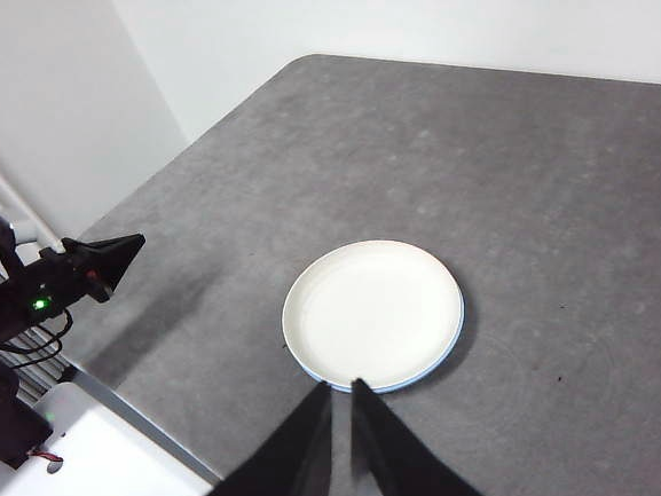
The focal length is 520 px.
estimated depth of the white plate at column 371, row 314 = 596 millimeters
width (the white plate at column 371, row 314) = 198 millimeters
